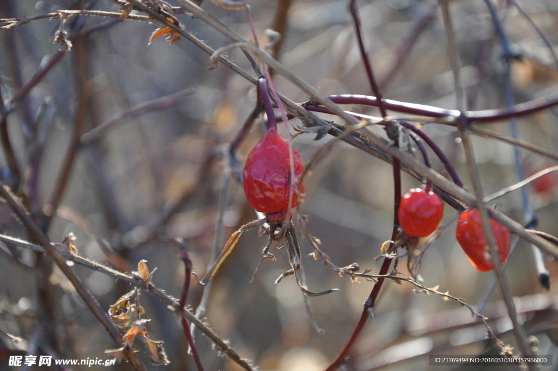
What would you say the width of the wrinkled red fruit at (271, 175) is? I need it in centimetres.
1.2cm
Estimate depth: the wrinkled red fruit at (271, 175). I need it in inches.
3.9in
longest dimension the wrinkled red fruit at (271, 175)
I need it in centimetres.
1.7cm
